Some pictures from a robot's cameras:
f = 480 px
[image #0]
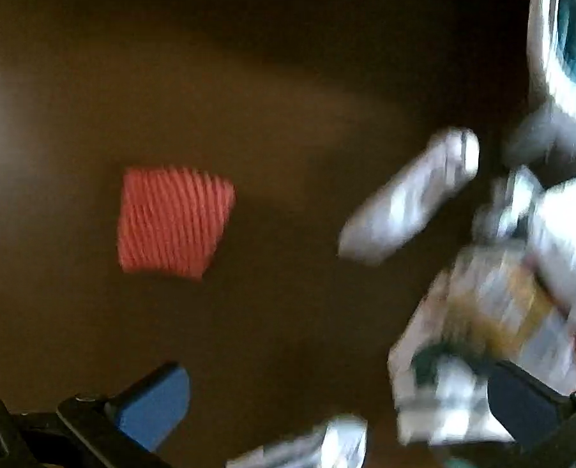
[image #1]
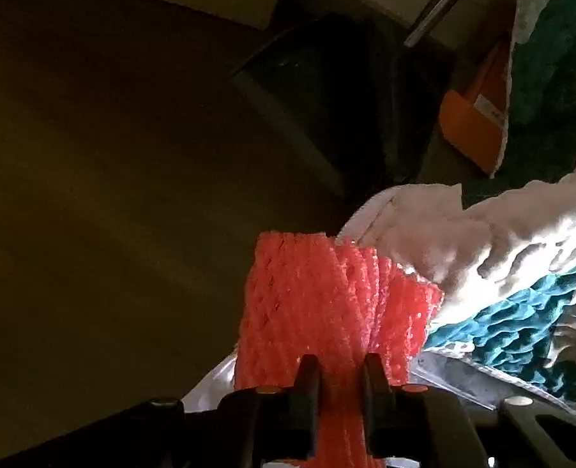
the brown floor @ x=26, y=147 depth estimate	51.1 cm.
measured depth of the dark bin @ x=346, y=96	65.2 cm.
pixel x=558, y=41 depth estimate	26.7 cm.
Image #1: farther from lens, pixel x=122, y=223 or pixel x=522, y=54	Pixel x=122, y=223.
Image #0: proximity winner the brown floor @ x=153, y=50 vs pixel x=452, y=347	Pixel x=452, y=347.
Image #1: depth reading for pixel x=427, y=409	8.5 cm.
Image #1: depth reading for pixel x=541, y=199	18.7 cm.
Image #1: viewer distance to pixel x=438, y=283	20.3 cm.
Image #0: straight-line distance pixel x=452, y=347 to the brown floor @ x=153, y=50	41.5 cm.
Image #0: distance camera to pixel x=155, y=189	41.5 cm.
